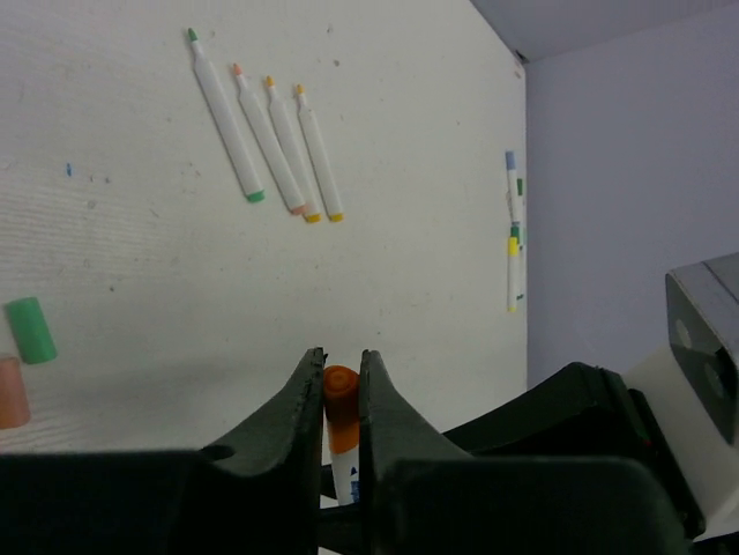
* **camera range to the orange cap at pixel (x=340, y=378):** 13.0 cm
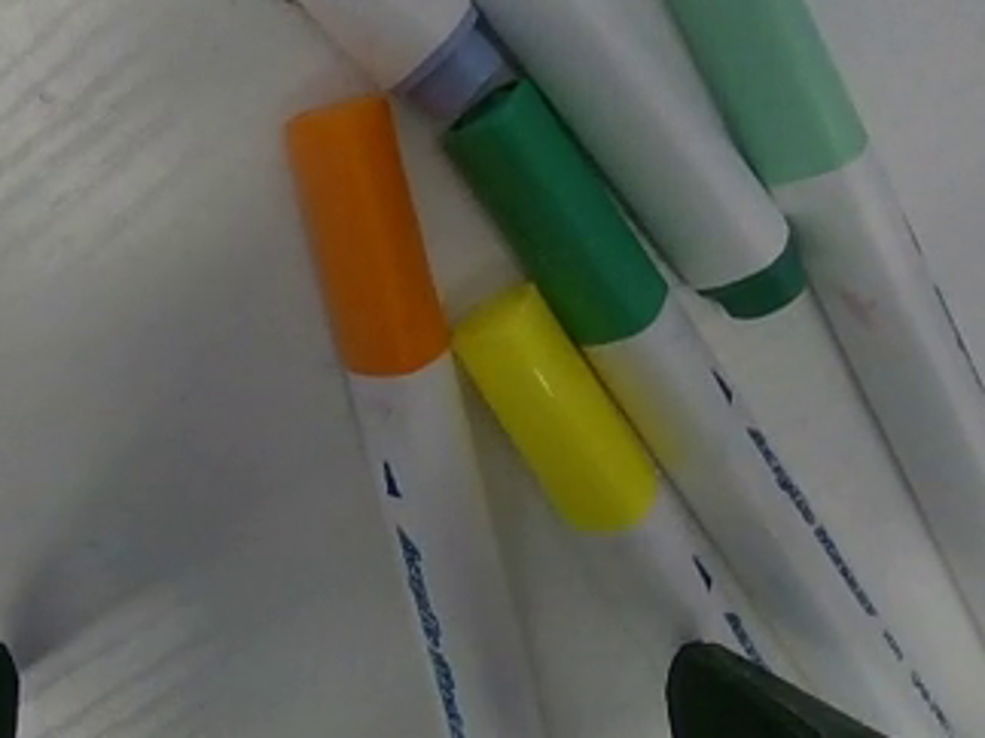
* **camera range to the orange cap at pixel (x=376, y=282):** 13.2 cm
